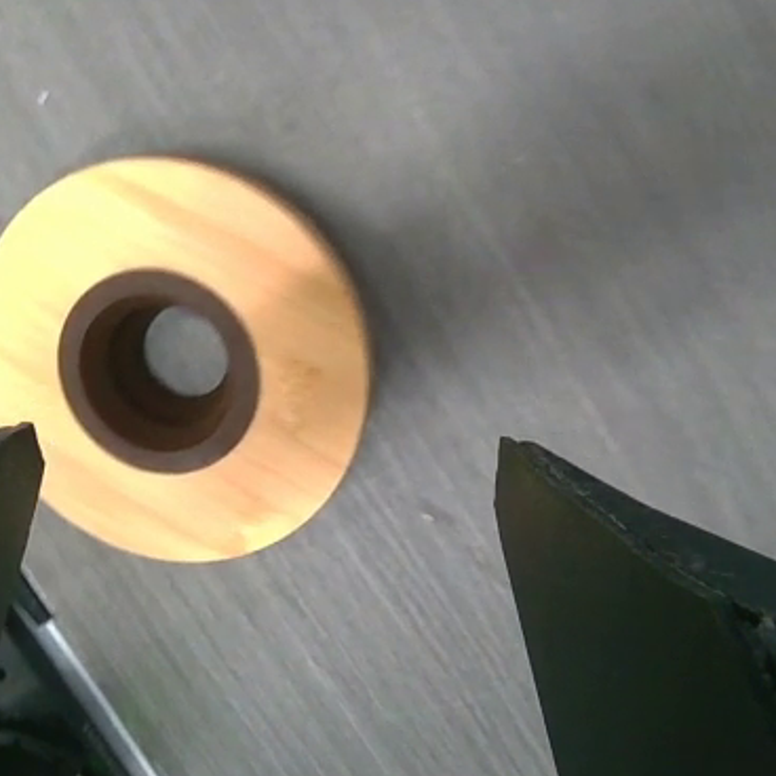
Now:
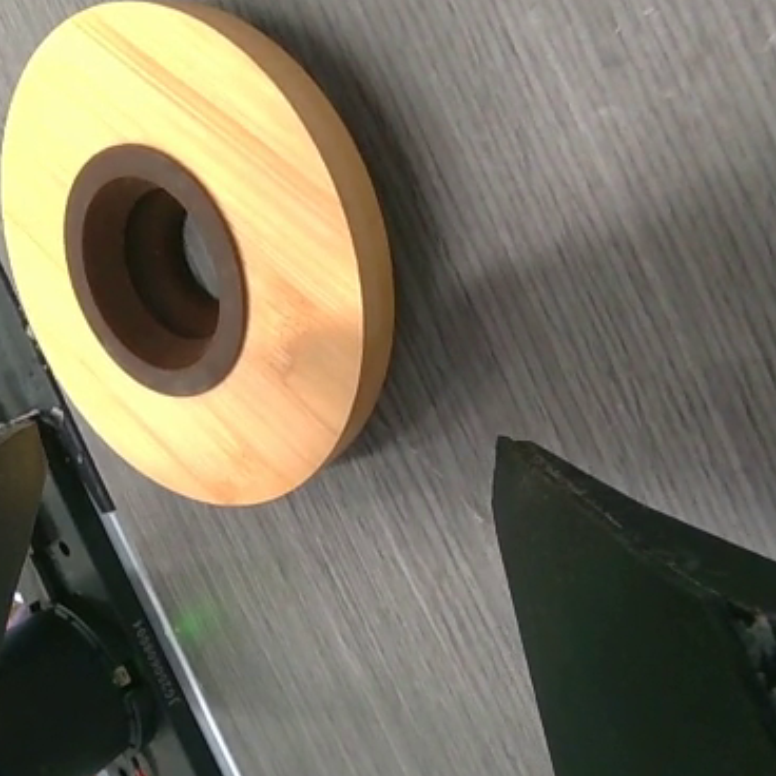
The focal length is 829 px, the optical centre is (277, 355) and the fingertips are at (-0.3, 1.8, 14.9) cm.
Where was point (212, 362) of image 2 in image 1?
[224, 434]
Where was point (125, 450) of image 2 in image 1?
[115, 536]
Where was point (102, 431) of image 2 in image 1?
[88, 525]
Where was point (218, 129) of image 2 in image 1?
[229, 249]
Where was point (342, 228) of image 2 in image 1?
[344, 310]
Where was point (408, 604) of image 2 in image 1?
[373, 608]
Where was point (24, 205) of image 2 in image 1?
[7, 335]
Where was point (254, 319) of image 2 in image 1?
[265, 392]
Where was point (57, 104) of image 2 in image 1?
[57, 244]
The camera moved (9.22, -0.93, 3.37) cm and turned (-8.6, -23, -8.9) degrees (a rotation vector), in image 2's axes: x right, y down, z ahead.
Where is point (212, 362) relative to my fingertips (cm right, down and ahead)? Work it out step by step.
Same point in image 1: (224, 434)
Lens distortion: small
With the camera's turn undone = (224, 434) rotated by (8.6, 23, 8.9) degrees = (564, 326)
Parallax in x = 564 - 212 = 352 px
Pixels from centre = 564 - 277 = 287 px
Depth = (focal length * move right - pixels from centre * move ahead) / parallax = (829 * 9.22 - 287 * 3.37) / 352 = (7643.38 - 967.19) / 352 = 6676.19 / 352 = 19.0 cm
Right of the camera = (x - centre x) * depth / focal length = (212 - 277) * 19.0 / 829 = -1.5 cm
Down from the camera = (y - centre y) * depth / focal length = (362 - 355) * 19.0 / 829 = 0.2 cm
Offset = (right, down, depth) - fingertips = (-1.5, 0.2, 19.0) - (-0.3, 1.8, 14.9) = (-1.2, -1.6, 4.1) cm
If I closed now, would that point be between the fingertips? no
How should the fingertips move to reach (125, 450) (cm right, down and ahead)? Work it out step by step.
Same point in image 1: (115, 536)
Lens distortion: small
With the camera's turn undone = (115, 536) rotated by (8.6, 23, 8.9) degrees = (435, 407)
Parallax in x = 435 - 125 = 310 px
Pixels from centre = 435 - 277 = 158 px
Depth = (focal length * move right - pixels from centre * move ahead) / parallax = (829 * 9.22 - 158 * 3.37) / 310 = (7643.38 - 532.46) / 310 = 7110.92 / 310 = 22.9 cm
Right of the camera = (x - centre x) * depth / focal length = (125 - 277) * 22.9 / 829 = -4.2 cm
Down from the camera = (y - centre y) * depth / focal length = (450 - 355) * 22.9 / 829 = 2.6 cm
Offset = (right, down, depth) - fingertips = (-4.2, 2.6, 22.9) - (-0.3, 1.8, 14.9) = (-3.9, 0.8, 8.0) cm
If I closed now, would that point be between the fingertips? no
